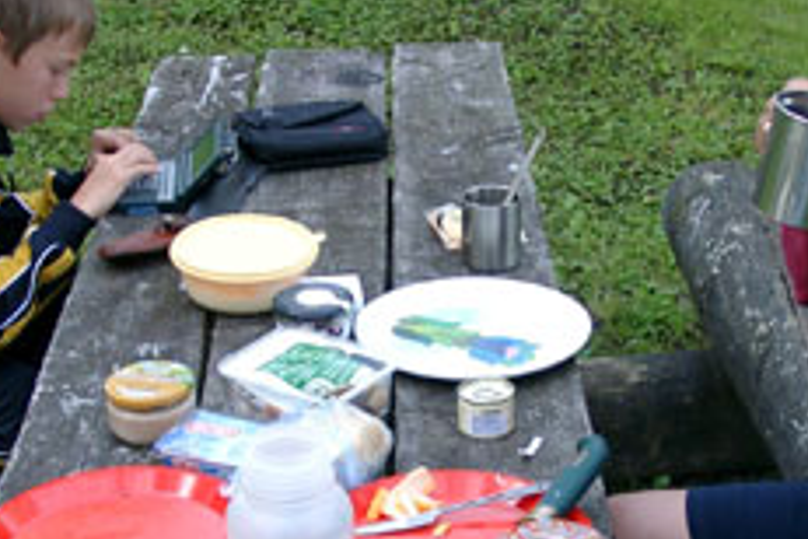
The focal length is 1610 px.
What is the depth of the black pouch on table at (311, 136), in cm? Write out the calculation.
Opposite edges: (236, 143), (387, 127)
Real size ≈ 32.1 cm
Size in pixels = sqrt((387 - 236)^2 + (143 - 127)^2) = 152 px
Depth = focal length * real size / size in pixels = 1610 * 32.1 / 152 = 340.0 cm
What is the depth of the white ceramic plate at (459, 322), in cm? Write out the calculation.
Opposite edges: (353, 334), (593, 322)
Real size ≈ 39.7 cm
Size in pixels = sqrt((593 - 353)^2 + (334 - 322)^2) = 240 px
Depth = focal length * real size / size in pixels = 1610 * 39.7 / 240 = 266.3 cm
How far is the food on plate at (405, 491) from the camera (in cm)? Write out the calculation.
Opposite edges: (366, 510), (434, 486)
Real size ≈ 9.7 cm
Size in pixels = sqrt((434 - 366)^2 + (510 - 486)^2) = 72 px
Depth = focal length * real size / size in pixels = 1610 * 9.7 / 72 = 216.9 cm
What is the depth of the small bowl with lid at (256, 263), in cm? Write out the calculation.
Opposite edges: (168, 256), (319, 256)
Real size ≈ 26.5 cm
Size in pixels = 319 - 168 = 151 px
Depth = focal length * real size / size in pixels = 1610 * 26.5 / 151 = 282.5 cm
